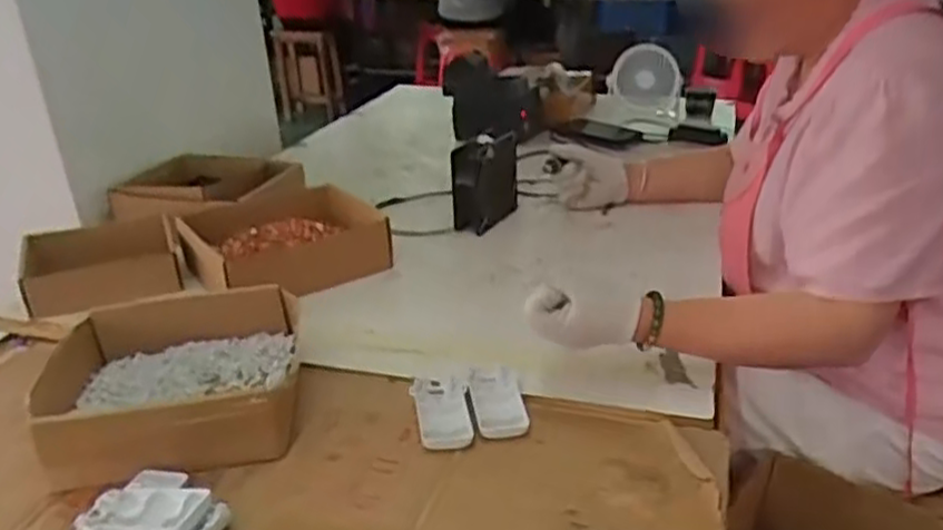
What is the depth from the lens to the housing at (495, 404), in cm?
75.0
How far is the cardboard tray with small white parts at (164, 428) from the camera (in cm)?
73.5
